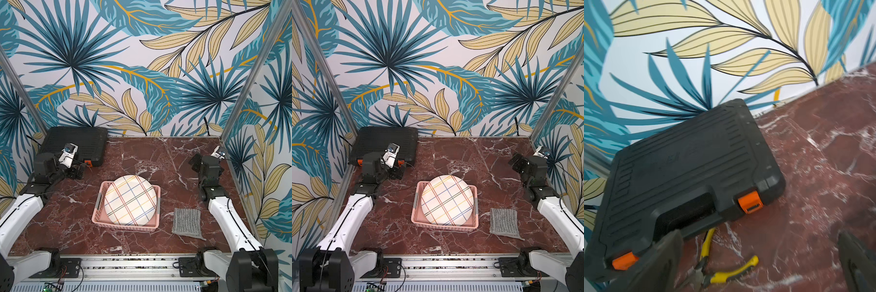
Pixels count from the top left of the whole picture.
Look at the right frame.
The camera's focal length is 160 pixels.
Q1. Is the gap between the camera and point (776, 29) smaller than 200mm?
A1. No

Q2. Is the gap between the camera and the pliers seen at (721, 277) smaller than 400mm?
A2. Yes

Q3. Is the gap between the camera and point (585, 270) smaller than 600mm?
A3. Yes

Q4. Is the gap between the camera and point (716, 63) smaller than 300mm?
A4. No

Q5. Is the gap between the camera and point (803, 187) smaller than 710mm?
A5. Yes

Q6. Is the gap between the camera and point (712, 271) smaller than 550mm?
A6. Yes

